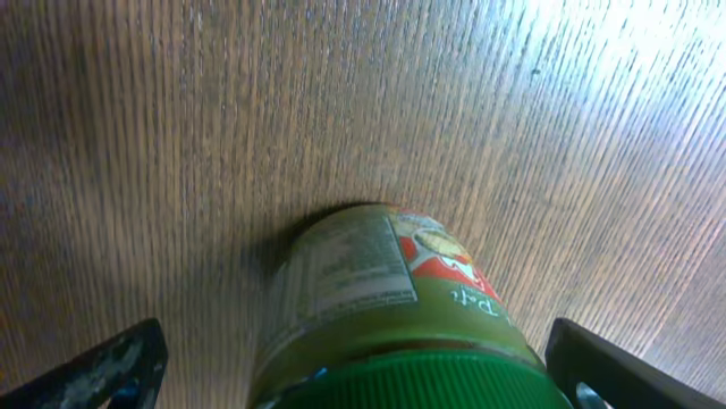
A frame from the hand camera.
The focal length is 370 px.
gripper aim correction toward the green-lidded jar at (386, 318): 0.5 cm right and 2.6 cm up
